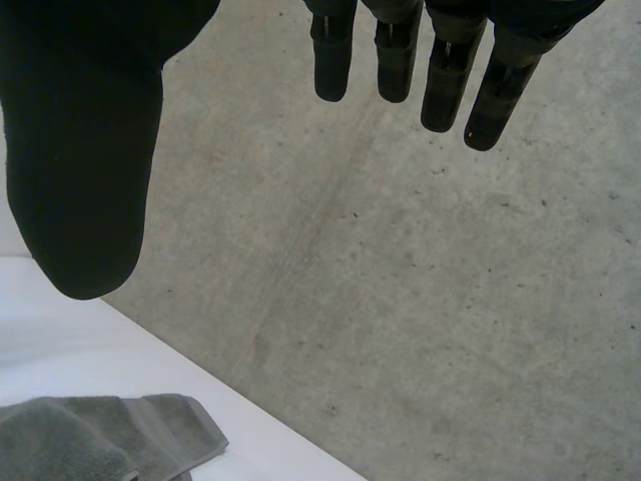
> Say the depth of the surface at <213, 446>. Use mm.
568 mm
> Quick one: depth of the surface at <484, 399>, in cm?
69.3 cm
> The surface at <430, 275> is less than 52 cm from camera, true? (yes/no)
no
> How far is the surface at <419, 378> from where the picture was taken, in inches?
28.4 in
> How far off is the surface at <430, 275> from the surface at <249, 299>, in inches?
14.2 in
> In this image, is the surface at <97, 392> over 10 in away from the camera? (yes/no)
yes
